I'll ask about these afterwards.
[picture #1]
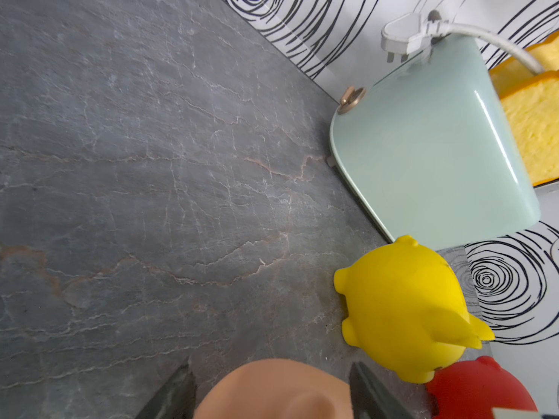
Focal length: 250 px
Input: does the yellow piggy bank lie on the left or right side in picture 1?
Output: Right
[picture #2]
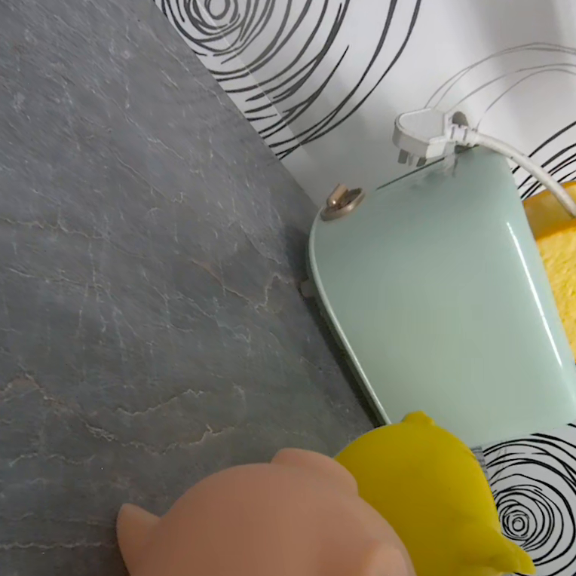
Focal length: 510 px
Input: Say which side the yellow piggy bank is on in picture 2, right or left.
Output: Right
